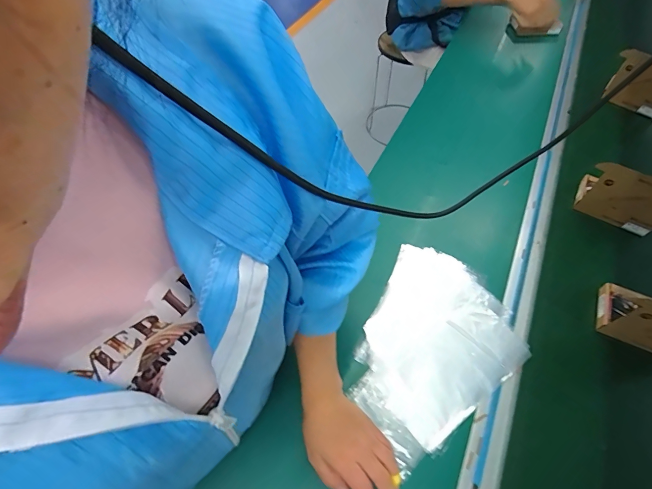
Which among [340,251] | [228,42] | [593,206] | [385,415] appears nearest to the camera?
[228,42]

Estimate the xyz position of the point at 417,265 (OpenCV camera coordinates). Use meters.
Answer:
(0.151, 0.034, 0.587)

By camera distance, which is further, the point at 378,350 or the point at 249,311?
the point at 378,350

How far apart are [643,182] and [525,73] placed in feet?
1.961

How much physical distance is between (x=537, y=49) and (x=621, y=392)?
0.899 meters

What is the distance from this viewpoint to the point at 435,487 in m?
0.422

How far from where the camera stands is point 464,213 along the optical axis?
2.631 ft

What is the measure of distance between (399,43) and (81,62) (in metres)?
1.700

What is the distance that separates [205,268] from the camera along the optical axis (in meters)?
0.201

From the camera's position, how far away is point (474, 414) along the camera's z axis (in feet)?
1.526

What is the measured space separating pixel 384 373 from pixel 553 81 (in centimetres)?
92.8

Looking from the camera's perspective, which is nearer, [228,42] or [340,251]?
[228,42]

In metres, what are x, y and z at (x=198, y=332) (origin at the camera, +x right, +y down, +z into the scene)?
(-0.072, 0.051, 0.222)

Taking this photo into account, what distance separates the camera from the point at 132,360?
0.669ft

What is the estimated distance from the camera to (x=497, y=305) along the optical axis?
1.792 ft

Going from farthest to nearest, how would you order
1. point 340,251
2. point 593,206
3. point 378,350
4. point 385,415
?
1. point 593,206
2. point 378,350
3. point 385,415
4. point 340,251

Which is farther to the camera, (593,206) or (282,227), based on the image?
(593,206)

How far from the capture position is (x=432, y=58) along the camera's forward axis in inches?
57.72

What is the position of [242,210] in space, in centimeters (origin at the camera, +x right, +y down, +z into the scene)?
(-4.6, -1.9, 21.3)

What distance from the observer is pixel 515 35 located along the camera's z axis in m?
1.033

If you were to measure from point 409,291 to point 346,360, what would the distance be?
5.69 inches

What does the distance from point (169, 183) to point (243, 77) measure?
69mm

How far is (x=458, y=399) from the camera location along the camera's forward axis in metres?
0.474
